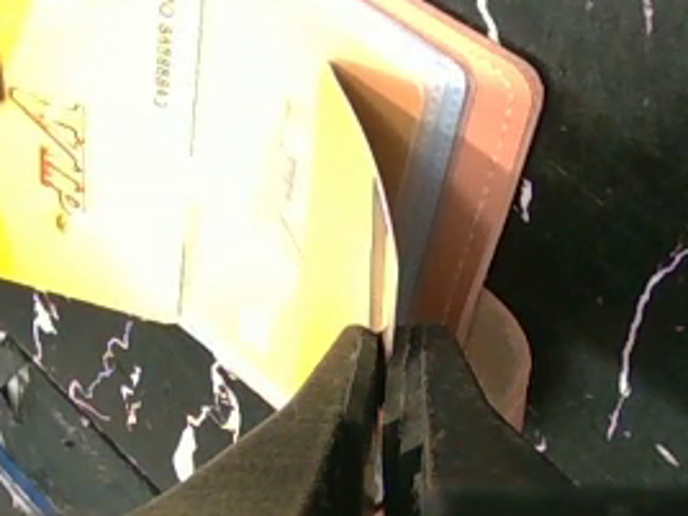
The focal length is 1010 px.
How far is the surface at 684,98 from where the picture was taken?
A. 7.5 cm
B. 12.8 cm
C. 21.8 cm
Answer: B
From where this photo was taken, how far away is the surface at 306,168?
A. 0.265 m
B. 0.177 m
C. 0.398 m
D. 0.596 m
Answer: B
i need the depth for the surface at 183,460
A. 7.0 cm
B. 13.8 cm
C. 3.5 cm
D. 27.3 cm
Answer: D
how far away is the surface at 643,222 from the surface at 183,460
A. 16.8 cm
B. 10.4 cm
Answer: A
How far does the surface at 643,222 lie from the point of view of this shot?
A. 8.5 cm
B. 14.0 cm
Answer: B
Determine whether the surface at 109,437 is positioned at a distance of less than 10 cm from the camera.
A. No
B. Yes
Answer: A
